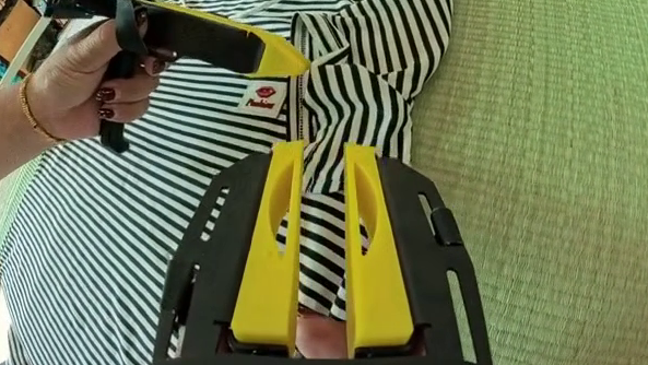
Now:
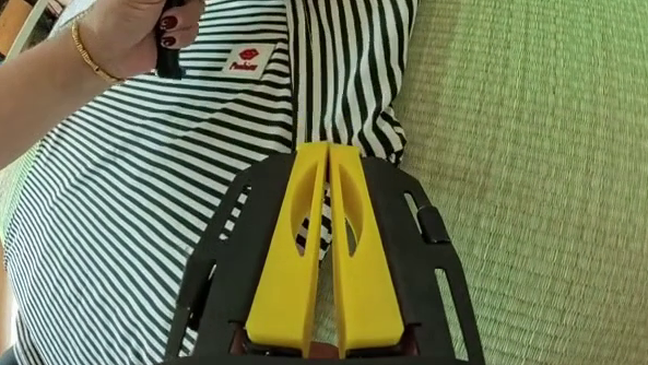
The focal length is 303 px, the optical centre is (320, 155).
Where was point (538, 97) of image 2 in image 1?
[556, 150]
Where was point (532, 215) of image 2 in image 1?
[551, 262]
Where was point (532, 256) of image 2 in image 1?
[550, 299]
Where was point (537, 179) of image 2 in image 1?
[555, 229]
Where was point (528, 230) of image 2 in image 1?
[547, 275]
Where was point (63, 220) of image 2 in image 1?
[63, 237]
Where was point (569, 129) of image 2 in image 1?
[585, 181]
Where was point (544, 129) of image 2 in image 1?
[562, 181]
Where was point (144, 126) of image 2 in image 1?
[157, 154]
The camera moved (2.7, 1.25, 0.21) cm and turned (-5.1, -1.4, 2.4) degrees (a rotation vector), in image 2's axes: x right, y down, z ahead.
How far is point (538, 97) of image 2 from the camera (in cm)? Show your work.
In image 1: (556, 150)
Lens distortion: too large to triangulate
Depth by eye: about 17.3 cm
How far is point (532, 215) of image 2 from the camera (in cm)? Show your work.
In image 1: (551, 262)
Lens distortion: too large to triangulate
Depth by eye: about 15.4 cm
